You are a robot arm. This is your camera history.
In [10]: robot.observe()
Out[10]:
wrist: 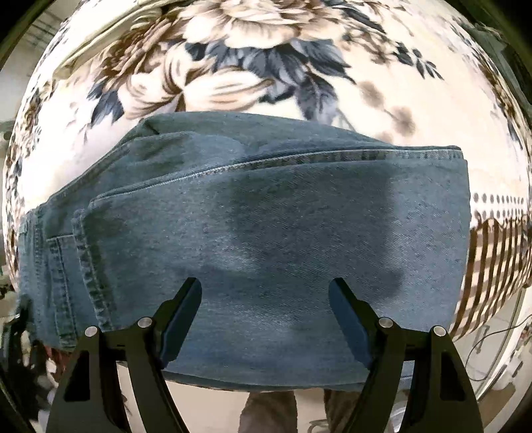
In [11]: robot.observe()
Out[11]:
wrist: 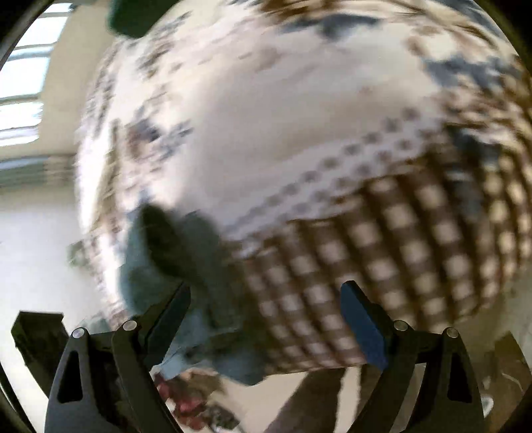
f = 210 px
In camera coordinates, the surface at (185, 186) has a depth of 27.5 cm.
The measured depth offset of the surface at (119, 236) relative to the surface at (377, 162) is 33.3 cm.
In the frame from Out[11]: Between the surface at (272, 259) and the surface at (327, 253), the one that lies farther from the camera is the surface at (272, 259).
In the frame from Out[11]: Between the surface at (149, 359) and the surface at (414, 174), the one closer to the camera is the surface at (149, 359).
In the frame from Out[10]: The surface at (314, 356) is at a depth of 15.1 cm.
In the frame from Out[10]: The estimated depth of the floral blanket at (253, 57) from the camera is 16.2 cm.
